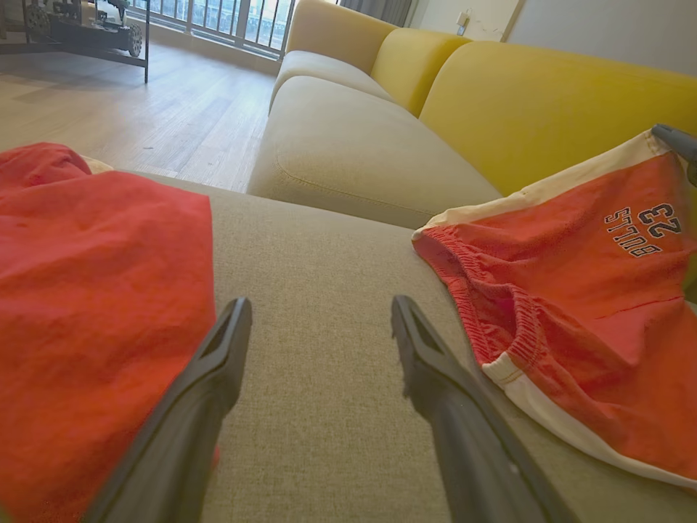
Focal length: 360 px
**Question:** distance from camera to the surface at x=420, y=357? No need to be exact. Tell me briefly.
**Answer:** Depth: 8 cm.

**Question:** Give me the direct distance from the surface at x=245, y=65 to the surface at x=456, y=460. No need to be exact. Tell me briefly.
**Answer:** Approximately 335 cm.

**Question:** depth from camera for the surface at x=541, y=418
No need to be exact. Tell me briefly.
**Answer:** 23 cm, roughly.

**Question:** Determine whether the surface at x=227, y=225 is positioned farther from the camera than the surface at x=456, y=460.
**Answer:** yep

**Question:** Please report the distance between the lens and the surface at x=245, y=65. No need to be exact. Tell me briefly.
**Answer:** Somewhere near 283 cm.

